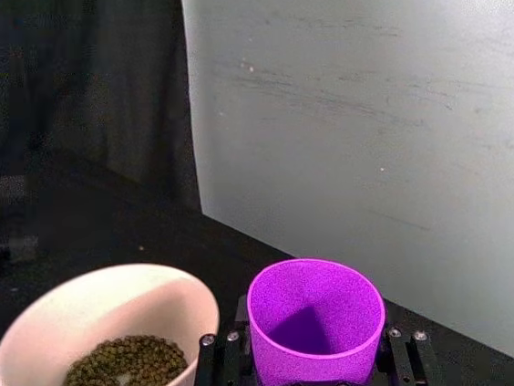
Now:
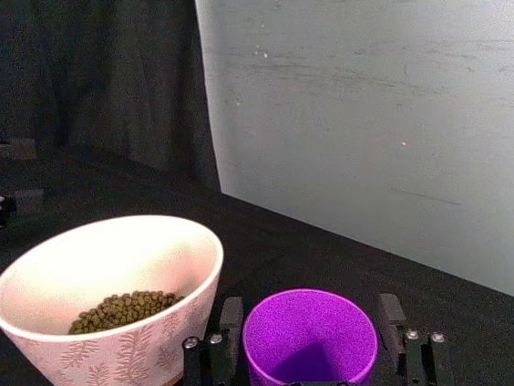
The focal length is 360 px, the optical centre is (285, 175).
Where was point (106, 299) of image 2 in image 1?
[98, 345]
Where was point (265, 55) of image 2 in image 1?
[251, 68]
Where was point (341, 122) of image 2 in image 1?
[323, 143]
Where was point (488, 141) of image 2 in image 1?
[460, 175]
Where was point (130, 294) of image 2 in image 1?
[122, 339]
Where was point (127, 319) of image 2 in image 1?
[119, 369]
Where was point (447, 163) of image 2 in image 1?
[421, 192]
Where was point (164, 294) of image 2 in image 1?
[156, 339]
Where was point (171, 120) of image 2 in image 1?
[152, 127]
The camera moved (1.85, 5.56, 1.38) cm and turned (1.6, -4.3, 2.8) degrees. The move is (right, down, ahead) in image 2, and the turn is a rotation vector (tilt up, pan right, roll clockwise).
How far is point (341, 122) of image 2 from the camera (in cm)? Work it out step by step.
Same point in image 1: (323, 143)
Lens distortion: small
Without the rotation = (323, 143) rotated by (-1.6, 4.3, -2.8) degrees = (349, 150)
Parallax in y = 150 − 122 = 28 px
Pixels from centre = 150 − 175 = -25 px
Depth = (focal length × move down − pixels from centre × move ahead) ÷ parallax = (360 × 5.56 − (-25) × 1.38) ÷ 28 = (2001.6 − (-34.5)) ÷ 28 = 2036.1 ÷ 28 = 72.7 cm
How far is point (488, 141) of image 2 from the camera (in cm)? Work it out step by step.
Same point in image 1: (460, 175)
Lens distortion: small
Without the rotation = (460, 175) rotated by (-1.6, 4.3, -2.8) degrees = (495, 176)
Parallax in y = 176 − 141 = 35 px
Pixels from centre = 176 − 175 = 1 px
Depth = (focal length × move down − pixels from centre × move ahead) ÷ parallax = (360 × 5.56 − 1 × 1.38) ÷ 35 = (2001.6 − 1.38) ÷ 35 = 2000.22 ÷ 35 = 57.1 cm
